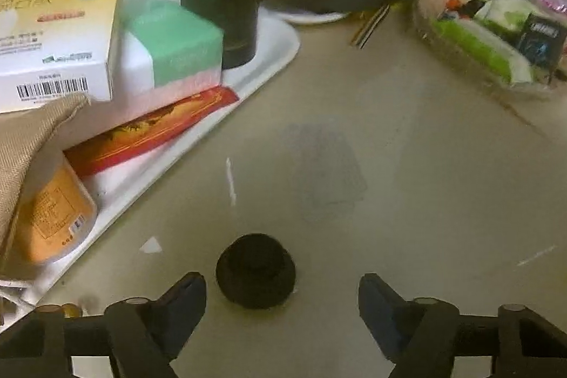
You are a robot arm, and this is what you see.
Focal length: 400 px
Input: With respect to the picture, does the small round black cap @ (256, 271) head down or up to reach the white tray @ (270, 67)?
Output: up
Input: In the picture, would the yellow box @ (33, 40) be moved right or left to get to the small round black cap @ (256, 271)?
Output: right
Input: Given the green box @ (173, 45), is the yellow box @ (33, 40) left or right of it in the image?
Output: left
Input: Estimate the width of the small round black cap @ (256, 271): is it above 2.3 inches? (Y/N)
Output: N
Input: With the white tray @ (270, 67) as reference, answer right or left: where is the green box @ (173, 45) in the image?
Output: left
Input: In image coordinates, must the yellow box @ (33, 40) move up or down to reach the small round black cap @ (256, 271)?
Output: down
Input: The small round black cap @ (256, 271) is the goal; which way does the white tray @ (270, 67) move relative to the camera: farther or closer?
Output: closer
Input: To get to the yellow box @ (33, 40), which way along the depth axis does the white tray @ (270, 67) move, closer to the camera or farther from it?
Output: closer
